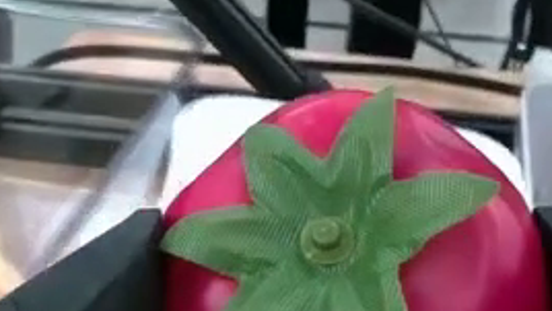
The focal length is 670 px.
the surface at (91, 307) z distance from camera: 8 centimeters
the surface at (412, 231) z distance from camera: 9 centimeters
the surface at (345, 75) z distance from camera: 47 centimeters
